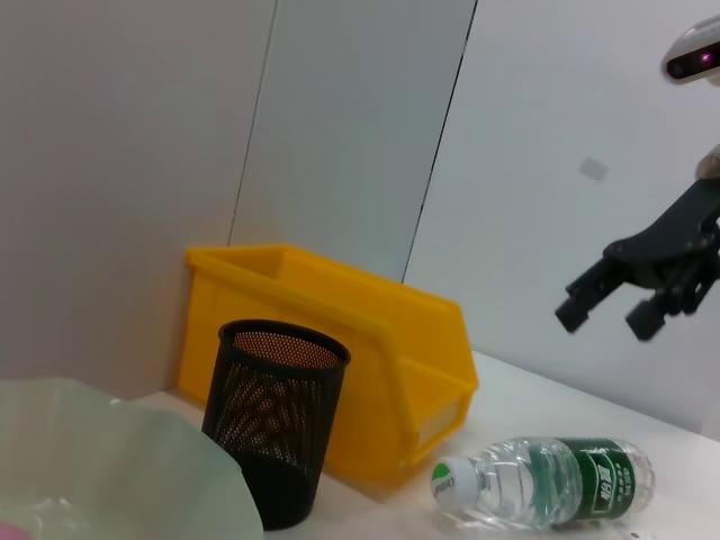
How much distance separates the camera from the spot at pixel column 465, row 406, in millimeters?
The camera is 562 mm from the spot at pixel column 465, row 406.

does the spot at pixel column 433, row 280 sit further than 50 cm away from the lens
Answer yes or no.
Yes

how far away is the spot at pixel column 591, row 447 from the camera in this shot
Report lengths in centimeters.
Looks like 50.6 cm.

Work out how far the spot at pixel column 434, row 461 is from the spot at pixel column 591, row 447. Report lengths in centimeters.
roughly 12.3 cm

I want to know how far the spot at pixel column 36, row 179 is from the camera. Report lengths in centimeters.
Its depth is about 40.1 cm.

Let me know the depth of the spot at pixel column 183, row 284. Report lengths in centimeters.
I'd say 54.4 cm.

